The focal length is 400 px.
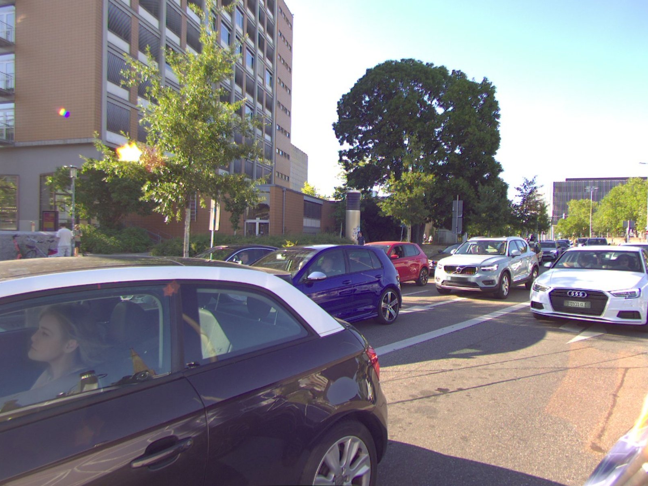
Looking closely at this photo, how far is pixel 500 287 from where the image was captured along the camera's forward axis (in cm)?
1042

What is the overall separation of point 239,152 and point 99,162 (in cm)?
353

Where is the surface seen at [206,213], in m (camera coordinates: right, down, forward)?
(-9.17, -2.21, 30.97)

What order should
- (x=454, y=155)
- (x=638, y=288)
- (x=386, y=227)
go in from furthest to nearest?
(x=386, y=227), (x=454, y=155), (x=638, y=288)

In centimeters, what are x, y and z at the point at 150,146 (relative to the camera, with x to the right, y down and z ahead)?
(-397, -212, 900)

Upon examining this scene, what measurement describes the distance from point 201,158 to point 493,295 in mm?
8506

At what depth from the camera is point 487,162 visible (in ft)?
128

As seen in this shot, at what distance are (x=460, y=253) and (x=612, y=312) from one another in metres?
4.97

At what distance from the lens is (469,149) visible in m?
36.1

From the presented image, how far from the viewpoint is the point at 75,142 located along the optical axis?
28.7 m

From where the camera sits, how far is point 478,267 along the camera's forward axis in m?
10.5

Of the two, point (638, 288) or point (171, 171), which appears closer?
point (638, 288)

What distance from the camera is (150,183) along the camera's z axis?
35.9 feet

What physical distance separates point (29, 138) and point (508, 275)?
33744mm

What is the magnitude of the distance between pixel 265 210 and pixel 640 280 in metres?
31.0

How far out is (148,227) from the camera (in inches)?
1245

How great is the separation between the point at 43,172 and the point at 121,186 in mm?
8743

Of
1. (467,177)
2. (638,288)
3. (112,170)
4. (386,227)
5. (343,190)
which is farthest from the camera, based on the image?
(386,227)

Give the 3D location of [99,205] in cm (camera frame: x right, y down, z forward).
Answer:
(-1522, -246, 2663)

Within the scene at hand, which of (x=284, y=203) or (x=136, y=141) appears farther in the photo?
(x=284, y=203)

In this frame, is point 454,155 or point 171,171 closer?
point 171,171

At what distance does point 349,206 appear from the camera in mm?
25960

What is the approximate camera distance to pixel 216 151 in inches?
427
